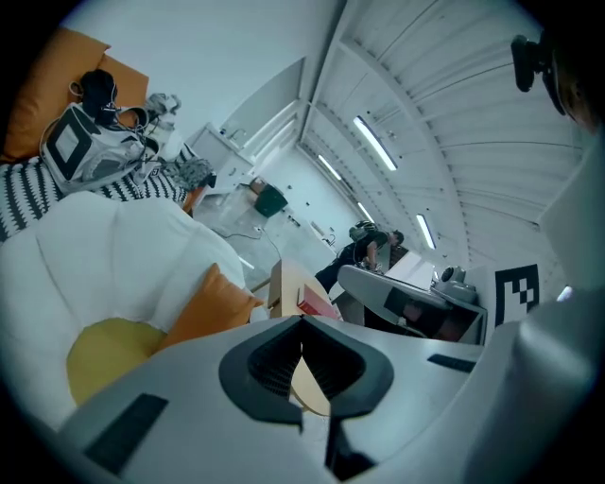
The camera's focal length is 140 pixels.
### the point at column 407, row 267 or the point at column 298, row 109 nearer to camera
point at column 298, row 109

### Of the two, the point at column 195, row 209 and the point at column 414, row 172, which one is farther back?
point at column 414, row 172

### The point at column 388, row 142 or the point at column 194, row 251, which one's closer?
point at column 194, row 251

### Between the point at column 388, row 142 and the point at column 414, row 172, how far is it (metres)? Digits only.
0.80

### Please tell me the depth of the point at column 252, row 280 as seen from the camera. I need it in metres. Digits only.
1.32

